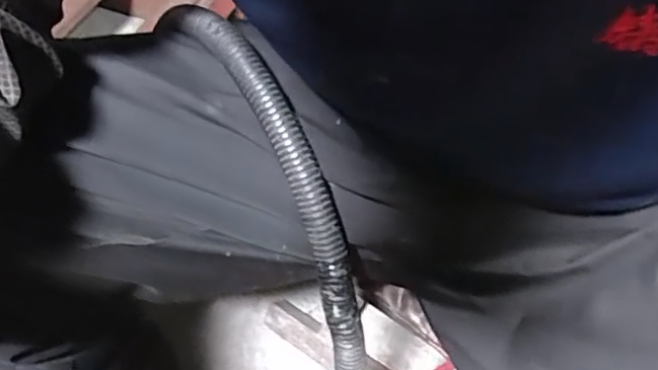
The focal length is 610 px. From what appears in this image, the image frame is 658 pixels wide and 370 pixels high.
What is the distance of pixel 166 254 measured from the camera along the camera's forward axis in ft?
1.184

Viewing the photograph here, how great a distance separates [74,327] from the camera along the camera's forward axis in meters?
0.448

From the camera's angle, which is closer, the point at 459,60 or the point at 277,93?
the point at 459,60

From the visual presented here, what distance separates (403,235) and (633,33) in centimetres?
19.6

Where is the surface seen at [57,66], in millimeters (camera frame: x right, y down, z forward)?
(-135, -59, 298)

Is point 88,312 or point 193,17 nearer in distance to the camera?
point 193,17

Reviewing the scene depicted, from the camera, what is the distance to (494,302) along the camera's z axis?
36.8 cm

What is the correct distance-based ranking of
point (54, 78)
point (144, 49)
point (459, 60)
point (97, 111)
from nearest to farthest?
point (459, 60), point (54, 78), point (97, 111), point (144, 49)

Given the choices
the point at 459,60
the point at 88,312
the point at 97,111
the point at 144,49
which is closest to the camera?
the point at 459,60

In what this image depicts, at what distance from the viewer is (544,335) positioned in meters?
0.351

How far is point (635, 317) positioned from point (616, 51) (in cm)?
17.9

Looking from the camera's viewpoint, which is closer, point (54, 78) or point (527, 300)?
point (54, 78)

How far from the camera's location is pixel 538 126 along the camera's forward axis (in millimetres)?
226

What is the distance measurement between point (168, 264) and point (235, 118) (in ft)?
0.324

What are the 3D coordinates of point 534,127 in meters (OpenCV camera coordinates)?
(0.074, -0.021, 0.228)

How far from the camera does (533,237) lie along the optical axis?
0.348 metres

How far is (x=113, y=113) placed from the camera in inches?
13.22

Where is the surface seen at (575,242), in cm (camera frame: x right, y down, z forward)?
(13.3, 3.2, 33.9)

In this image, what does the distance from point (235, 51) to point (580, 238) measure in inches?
8.68

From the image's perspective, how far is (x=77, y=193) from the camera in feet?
1.046

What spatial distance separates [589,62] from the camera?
7.68 inches

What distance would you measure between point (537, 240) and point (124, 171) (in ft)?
0.766

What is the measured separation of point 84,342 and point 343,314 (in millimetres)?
232
